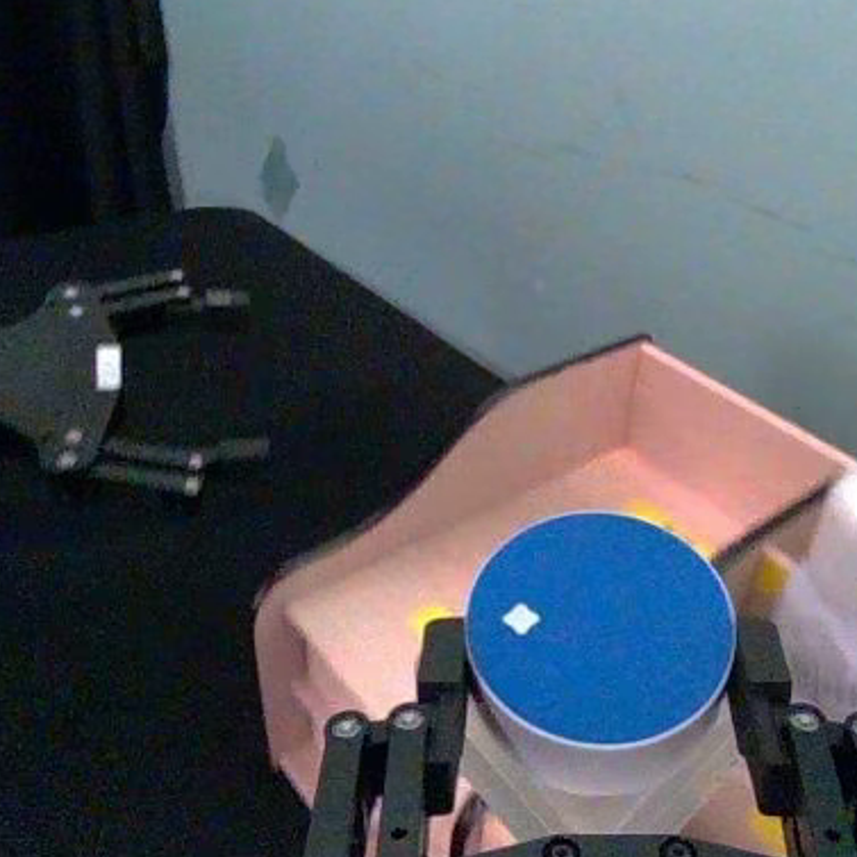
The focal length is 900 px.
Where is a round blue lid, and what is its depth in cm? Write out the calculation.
Location: (601, 621)
Edge pixels: (467, 629), (733, 629)
Size in pixels = 733 - 467 = 266 px
Real size ≈ 4.5 cm
Depth = focal length · real size / size in pixels = 900 · 4.5 / 266 = 15.2 cm
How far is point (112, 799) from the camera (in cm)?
33.1
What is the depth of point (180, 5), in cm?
82.8
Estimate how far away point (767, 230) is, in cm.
43.6
